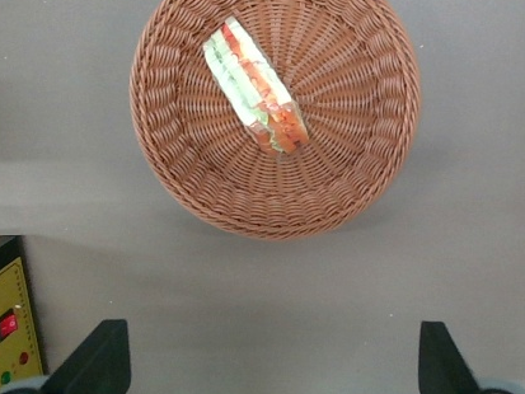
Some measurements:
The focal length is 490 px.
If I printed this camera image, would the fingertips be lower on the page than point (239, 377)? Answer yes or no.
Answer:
No.
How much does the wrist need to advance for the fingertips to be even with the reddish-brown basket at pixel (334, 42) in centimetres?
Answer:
Approximately 38.7cm.
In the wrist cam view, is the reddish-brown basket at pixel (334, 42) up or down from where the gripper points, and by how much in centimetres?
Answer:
Jog 12.6cm up.
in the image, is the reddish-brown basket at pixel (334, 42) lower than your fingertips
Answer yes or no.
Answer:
No.
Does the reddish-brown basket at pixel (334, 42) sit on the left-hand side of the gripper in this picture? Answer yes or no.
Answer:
No.
